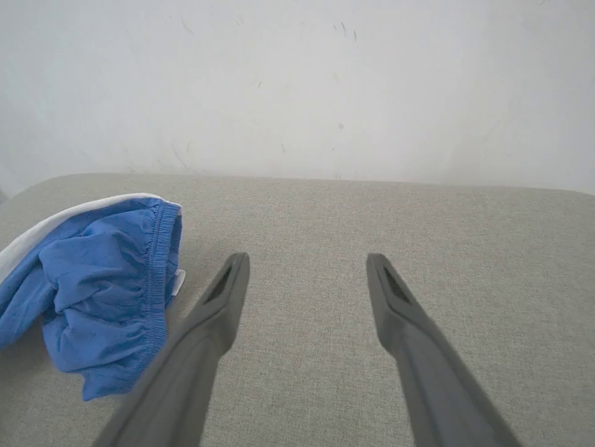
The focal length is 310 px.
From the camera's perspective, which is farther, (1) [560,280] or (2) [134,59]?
(2) [134,59]

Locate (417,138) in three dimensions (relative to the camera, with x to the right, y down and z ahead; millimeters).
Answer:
(231, -163, 578)

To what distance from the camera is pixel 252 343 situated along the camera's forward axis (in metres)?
0.281

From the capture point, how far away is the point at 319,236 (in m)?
0.385

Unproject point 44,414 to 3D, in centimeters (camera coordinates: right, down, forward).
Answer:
(-22.1, 16.7, 26.4)

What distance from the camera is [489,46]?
456 millimetres

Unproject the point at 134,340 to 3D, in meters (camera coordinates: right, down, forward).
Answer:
(-0.129, 0.092, 0.245)

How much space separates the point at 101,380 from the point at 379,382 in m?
0.213

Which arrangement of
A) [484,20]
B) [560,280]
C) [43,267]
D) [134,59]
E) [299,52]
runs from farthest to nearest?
[134,59]
[299,52]
[484,20]
[560,280]
[43,267]

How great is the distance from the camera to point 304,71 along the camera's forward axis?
549 mm

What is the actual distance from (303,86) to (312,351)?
0.473 meters

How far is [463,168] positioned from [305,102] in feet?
1.108

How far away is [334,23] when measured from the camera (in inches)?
19.27

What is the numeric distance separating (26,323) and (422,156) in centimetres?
62.7

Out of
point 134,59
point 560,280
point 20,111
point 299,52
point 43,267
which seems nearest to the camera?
point 43,267

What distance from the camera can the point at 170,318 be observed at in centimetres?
30.7

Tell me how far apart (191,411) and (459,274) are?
0.323 meters

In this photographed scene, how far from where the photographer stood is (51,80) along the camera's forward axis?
686 mm

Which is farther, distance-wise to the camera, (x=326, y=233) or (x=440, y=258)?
(x=326, y=233)

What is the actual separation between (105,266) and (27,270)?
0.076 metres

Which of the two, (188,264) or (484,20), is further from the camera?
(484,20)

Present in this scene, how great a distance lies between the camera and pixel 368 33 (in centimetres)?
48.7

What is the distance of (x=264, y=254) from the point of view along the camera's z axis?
14.37 inches
